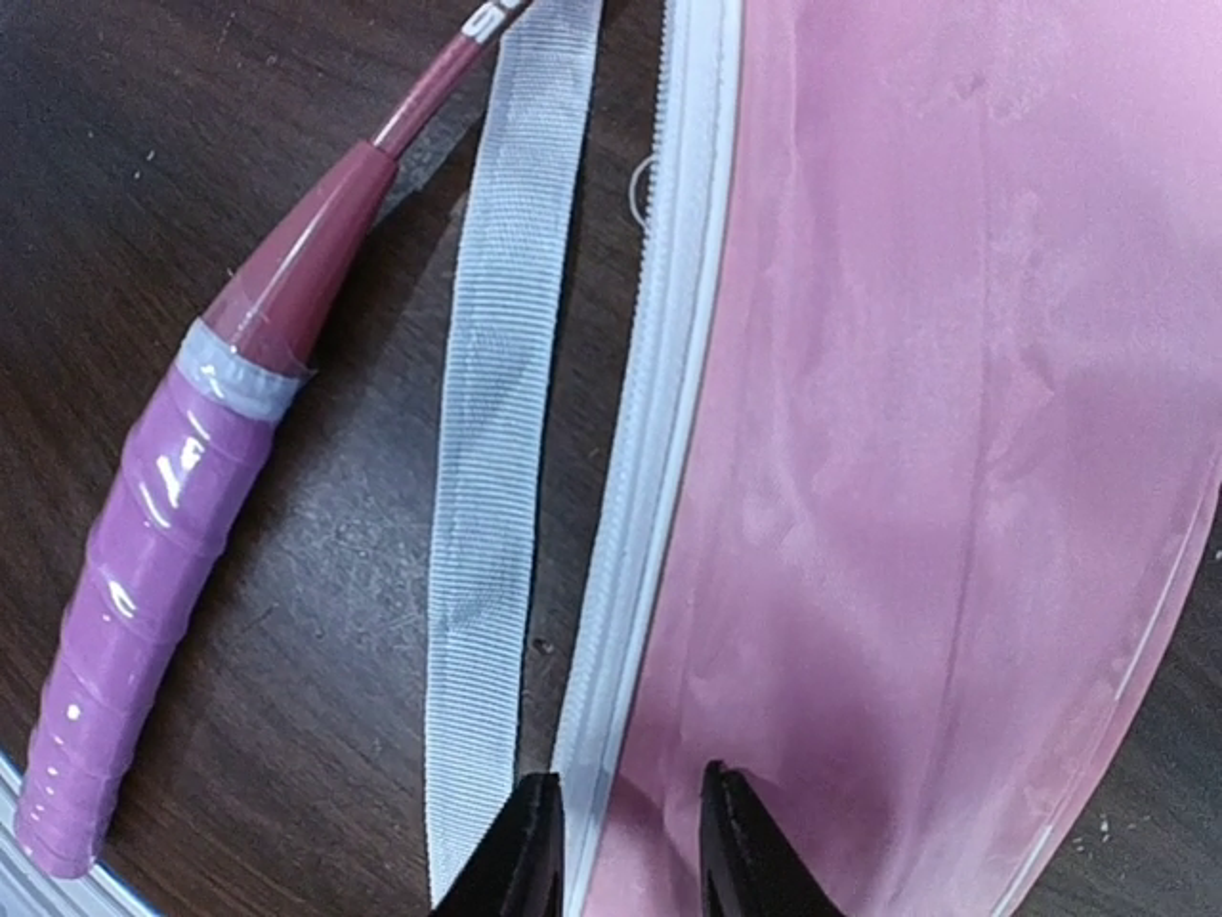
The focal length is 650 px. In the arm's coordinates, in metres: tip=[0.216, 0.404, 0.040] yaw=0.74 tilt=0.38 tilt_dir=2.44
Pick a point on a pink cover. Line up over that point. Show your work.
Pink cover: at (948, 497)
Going straight down, the gripper lands at: (636, 737)
Gap right in the picture ≈ 0.058 m
Gap up in the picture ≈ 0.046 m
Picture right, in the arm's axes = (cos(yaw), sin(yaw)) = (cos(0.74), sin(0.74)) = (0.738, 0.674)
Picture up, in the arm's axes = (-sin(yaw), cos(yaw)) = (-0.674, 0.738)
Move = gap right × picture right + gap up × picture up = 0.058 × (0.738, 0.674) + 0.046 × (-0.674, 0.738) = (0.012, 0.073) m
New position = tip + move = (0.216, 0.404) + (0.012, 0.073) = (0.228, 0.477) m
Distance to move = √(0.012² + 0.073²) = 0.074 m
Already lined up (within 0.02 m)? 0.074 ≥ 0.02, so no
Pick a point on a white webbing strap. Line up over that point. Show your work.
White webbing strap: at (516, 230)
Going straight down, the gripper lands at: (636, 737)
Gap right in the picture ≈ -0.021 m
Gap up in the picture ≈ 0.095 m
Picture right, in the arm's axes = (cos(yaw), sin(yaw)) = (cos(0.74), sin(0.74)) = (0.738, 0.674)
Picture up, in the arm's axes = (-sin(yaw), cos(yaw)) = (-0.674, 0.738)
Move = gap right × picture right + gap up × picture up = -0.021 × (0.738, 0.674) + 0.095 × (-0.674, 0.738) = (-0.080, 0.056) m
New position = tip + move = (0.216, 0.404) + (-0.080, 0.056) = (0.136, 0.460) m
Distance to move = √((-0.080)² + 0.056²) = 0.098 m
Already lined up (within 0.02 m)? 0.098 ≥ 0.02, so no
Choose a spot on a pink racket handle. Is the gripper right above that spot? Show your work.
Pink racket handle: at (193, 453)
Going straight down, the gripper lands at: (636, 737)
Gap right in the picture ≈ -0.073 m
Gap up in the picture ≈ 0.056 m
Picture right, in the arm's axes = (cos(yaw), sin(yaw)) = (cos(0.74), sin(0.74)) = (0.738, 0.674)
Picture up, in the arm's axes = (-sin(yaw), cos(yaw)) = (-0.674, 0.738)
Move = gap right × picture right + gap up × picture up = -0.073 × (0.738, 0.674) + 0.056 × (-0.674, 0.738) = (-0.092, -0.008) m
New position = tip + move = (0.216, 0.404) + (-0.092, -0.008) = (0.124, 0.396) m
Distance to move = √((-0.092)² + (-0.008)²) = 0.092 m
Lined up (within 0.02 m)? 0.092 ≥ 0.02, so no
